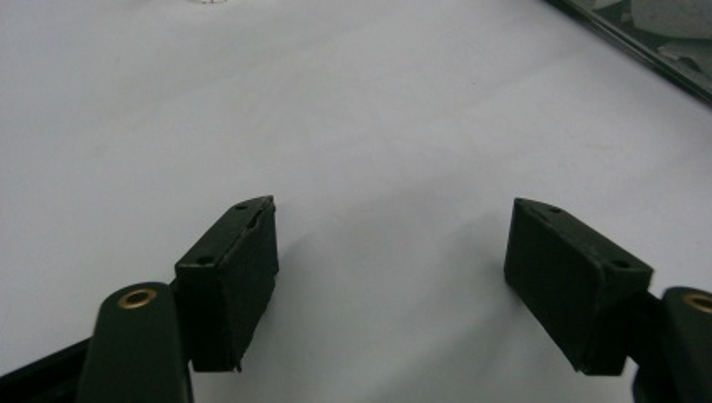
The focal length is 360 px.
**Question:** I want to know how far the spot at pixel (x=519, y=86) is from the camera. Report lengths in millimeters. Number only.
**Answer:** 143

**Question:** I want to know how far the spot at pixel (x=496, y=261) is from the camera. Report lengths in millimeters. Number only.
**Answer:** 108

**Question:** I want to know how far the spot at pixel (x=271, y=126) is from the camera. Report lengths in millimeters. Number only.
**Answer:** 134

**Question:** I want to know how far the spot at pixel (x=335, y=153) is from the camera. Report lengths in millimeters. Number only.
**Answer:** 128

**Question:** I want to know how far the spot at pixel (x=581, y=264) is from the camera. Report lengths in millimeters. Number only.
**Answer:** 67

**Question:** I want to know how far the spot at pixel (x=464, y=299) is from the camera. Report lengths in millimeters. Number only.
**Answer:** 103

